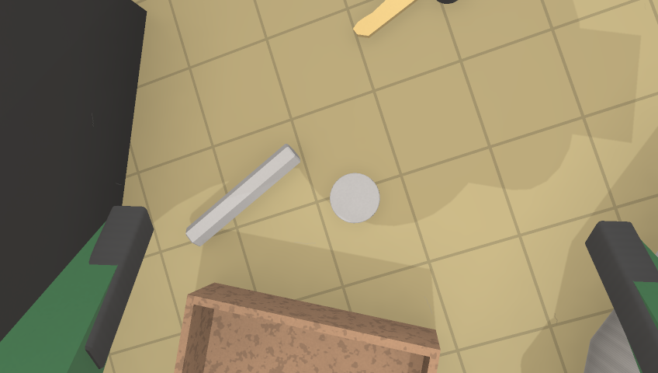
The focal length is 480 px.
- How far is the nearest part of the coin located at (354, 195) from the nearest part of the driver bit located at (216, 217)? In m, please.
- ~0.015 metres
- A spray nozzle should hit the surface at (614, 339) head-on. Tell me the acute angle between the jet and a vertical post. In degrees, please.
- ~78°
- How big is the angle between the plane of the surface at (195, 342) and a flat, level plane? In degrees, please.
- ~90°
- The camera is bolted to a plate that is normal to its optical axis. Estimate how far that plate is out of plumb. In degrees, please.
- ~81°
